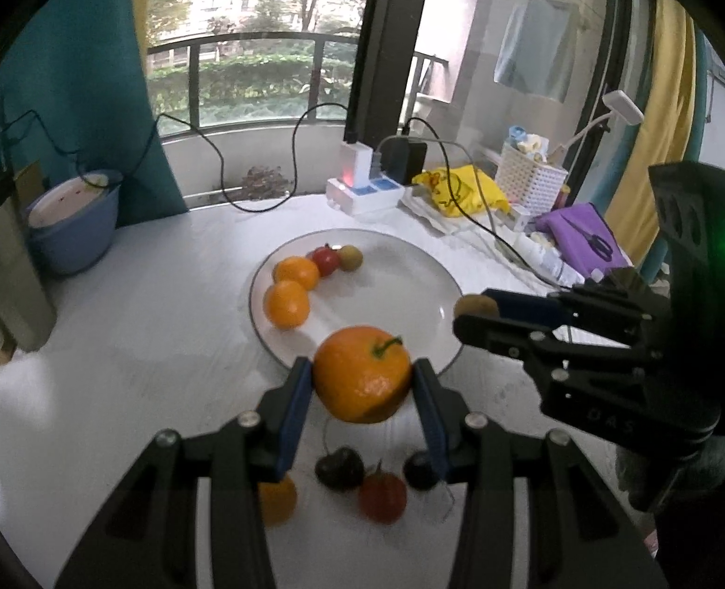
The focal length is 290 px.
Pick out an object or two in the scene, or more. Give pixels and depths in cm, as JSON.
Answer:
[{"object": "plate", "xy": [433, 281], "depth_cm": 26.4}, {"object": "orange", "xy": [362, 373], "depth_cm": 10.4}]

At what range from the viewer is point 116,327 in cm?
18.5

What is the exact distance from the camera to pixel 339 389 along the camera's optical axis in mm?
103

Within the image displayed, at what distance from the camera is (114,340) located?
17.5 centimetres

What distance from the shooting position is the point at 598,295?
0.132m

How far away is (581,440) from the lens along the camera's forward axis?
17.5 cm

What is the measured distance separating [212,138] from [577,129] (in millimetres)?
1787

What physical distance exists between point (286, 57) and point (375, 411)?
194.8 centimetres

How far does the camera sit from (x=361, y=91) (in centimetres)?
37.6

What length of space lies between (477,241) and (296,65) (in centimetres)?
175.1

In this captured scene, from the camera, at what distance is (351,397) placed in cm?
10.2

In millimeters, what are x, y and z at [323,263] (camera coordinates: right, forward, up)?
(-34, 252, 27)

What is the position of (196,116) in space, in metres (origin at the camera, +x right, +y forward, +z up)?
(-0.988, 1.258, 1.068)

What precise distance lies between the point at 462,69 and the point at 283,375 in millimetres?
2172

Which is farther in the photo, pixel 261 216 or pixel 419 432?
pixel 261 216

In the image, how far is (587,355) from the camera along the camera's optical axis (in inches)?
3.41

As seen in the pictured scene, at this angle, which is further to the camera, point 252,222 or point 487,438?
point 252,222

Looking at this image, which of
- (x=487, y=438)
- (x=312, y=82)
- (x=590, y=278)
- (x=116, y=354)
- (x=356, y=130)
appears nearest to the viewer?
(x=487, y=438)
